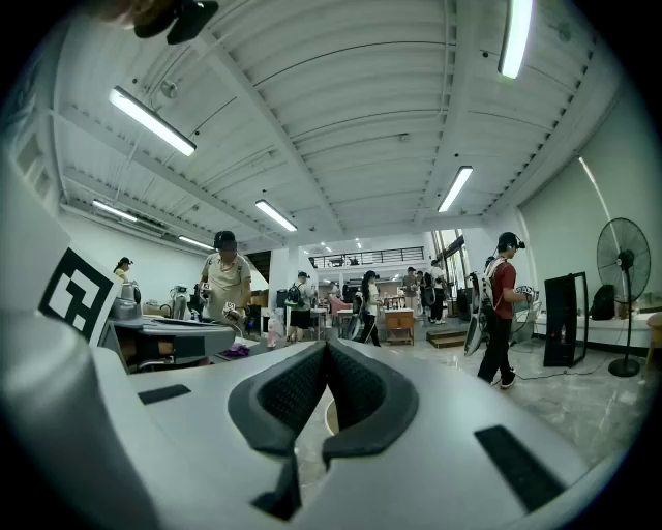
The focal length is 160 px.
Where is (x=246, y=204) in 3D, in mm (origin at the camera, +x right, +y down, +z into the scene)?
(-1600, -1109, 2727)

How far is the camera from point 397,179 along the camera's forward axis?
2.18 meters

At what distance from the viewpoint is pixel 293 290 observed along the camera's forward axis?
3.21 meters

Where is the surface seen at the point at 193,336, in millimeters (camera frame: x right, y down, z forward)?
(-130, 73, 113)

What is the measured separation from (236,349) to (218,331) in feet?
2.60

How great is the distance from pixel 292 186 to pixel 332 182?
65.8 cm

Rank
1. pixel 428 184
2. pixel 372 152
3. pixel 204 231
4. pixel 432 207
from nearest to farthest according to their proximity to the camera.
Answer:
pixel 372 152, pixel 428 184, pixel 432 207, pixel 204 231

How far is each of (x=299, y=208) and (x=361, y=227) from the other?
1.68 metres

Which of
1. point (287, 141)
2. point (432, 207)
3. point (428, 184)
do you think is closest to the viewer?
point (287, 141)

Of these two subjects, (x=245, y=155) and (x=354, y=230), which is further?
(x=354, y=230)

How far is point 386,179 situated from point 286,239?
3.14m

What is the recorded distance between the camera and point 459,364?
1.57 m

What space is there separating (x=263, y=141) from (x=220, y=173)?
0.92 meters

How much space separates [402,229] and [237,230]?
429.0 centimetres

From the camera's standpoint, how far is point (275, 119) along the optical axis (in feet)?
4.02

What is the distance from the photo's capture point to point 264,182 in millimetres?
2204

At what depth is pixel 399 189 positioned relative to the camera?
7.981 feet

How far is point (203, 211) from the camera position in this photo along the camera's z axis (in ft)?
9.01

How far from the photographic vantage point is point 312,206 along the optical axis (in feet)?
9.68

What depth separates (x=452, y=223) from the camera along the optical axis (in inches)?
125.93

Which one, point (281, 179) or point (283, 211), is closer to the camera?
point (281, 179)

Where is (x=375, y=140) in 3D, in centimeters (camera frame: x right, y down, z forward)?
(55.3, -143.3, 153.0)
